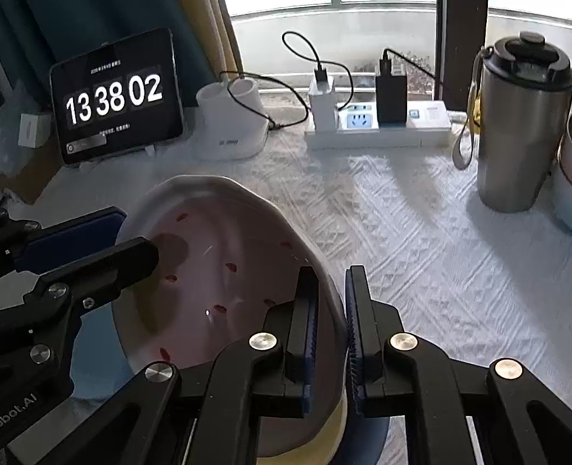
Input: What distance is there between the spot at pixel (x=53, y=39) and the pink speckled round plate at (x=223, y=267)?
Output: 63.5 cm
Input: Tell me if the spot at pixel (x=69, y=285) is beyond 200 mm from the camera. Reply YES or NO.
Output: NO
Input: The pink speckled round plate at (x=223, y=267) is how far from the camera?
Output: 15.3 cm
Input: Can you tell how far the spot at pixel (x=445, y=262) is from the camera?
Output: 28.9 cm
